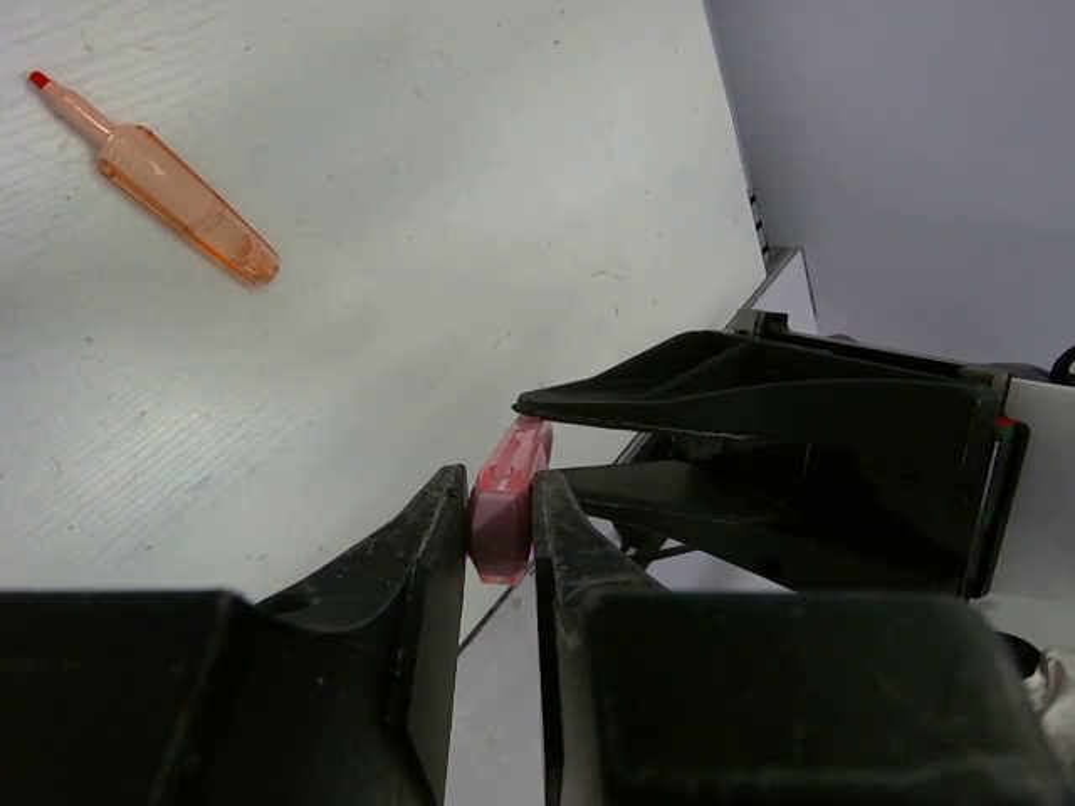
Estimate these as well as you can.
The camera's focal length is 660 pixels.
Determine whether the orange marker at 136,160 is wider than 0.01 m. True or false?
True

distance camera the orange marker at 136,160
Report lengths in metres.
0.276

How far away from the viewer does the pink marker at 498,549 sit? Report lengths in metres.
0.130

